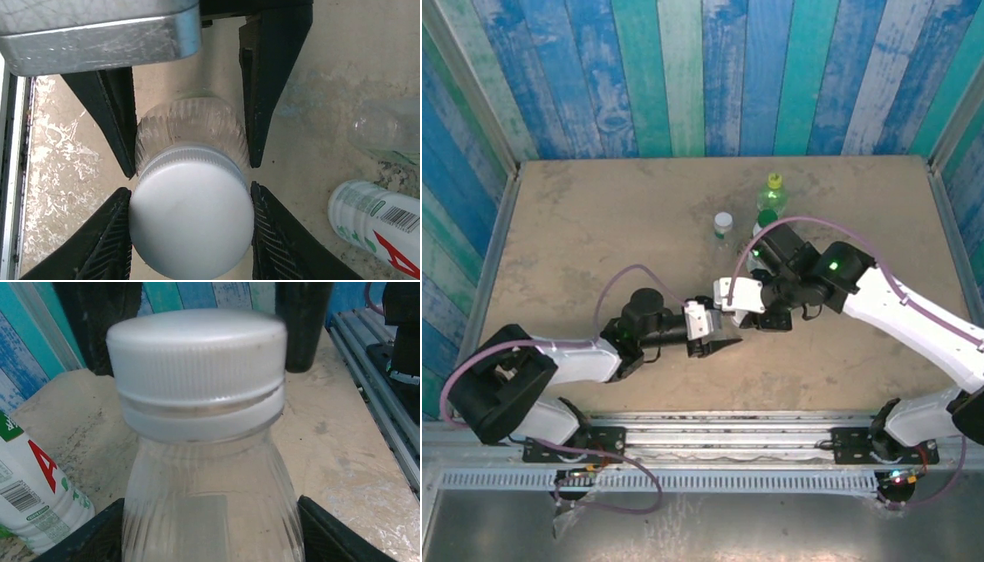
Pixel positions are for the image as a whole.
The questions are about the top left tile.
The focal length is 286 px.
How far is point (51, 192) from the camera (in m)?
0.267
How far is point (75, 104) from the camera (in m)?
0.273
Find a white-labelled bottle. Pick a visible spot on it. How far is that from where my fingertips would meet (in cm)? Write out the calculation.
Where the fingertips would meet: pixel (191, 200), depth ≈ 9.6 cm
White-labelled bottle: pixel (373, 218), depth ≈ 24.7 cm
Forward = object depth - fingertip depth = 24.7 - 9.6 = 15.1 cm
Right of the fingertips ≈ 16.1 cm
Down from the fingertips ≈ 6.8 cm
Straight-line distance = √(forward² + right² + down²) = √(15.1² + 16.1² + 6.8²) = 23.1 cm
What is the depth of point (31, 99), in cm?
26.9
